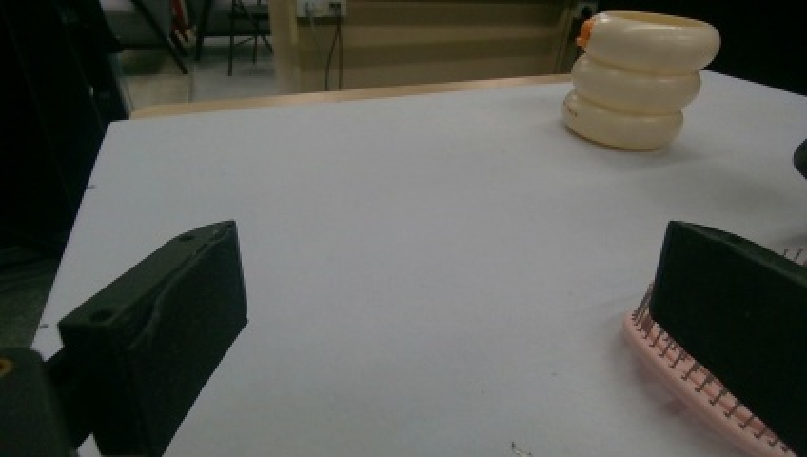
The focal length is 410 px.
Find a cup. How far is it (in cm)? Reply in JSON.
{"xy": [640, 80], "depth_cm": 32.6}
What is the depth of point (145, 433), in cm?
6.1
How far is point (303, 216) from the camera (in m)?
0.25
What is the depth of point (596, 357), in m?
0.17
